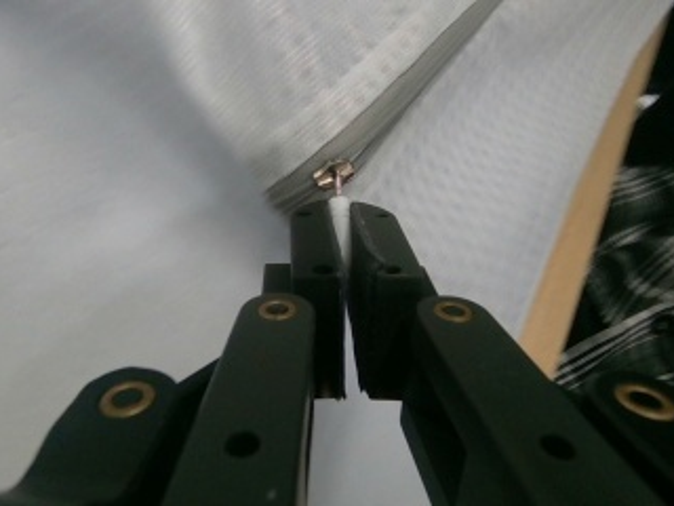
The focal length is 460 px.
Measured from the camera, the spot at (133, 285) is 115 millimeters away.
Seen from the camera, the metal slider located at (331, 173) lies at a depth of 135 millimeters.
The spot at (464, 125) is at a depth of 181 millimeters.
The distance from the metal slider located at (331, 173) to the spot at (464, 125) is 74 millimeters.
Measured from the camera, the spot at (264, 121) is 141 millimeters away.
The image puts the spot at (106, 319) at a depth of 109 millimeters.
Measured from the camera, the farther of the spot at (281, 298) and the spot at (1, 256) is the spot at (1, 256).
